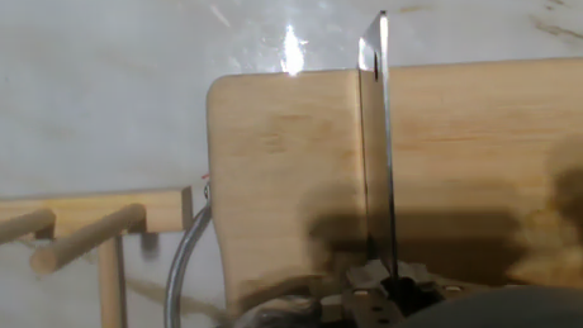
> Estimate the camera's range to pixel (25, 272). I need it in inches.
11.4in
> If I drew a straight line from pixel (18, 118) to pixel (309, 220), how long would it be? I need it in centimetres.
15.5cm
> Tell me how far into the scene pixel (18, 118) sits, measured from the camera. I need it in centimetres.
28.8cm
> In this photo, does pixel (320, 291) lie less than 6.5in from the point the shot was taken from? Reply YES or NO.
NO
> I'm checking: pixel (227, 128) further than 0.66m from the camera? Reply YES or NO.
NO
